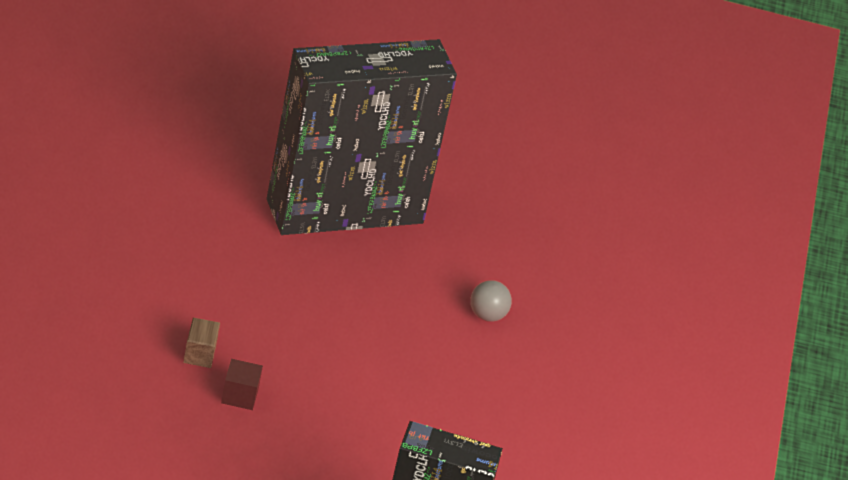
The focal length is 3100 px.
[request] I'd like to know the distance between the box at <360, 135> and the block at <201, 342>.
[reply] 29 cm
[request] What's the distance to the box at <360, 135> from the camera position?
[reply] 320 cm
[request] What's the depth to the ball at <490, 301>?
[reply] 319 cm
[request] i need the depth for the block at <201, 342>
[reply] 307 cm
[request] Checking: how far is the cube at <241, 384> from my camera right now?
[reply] 304 cm
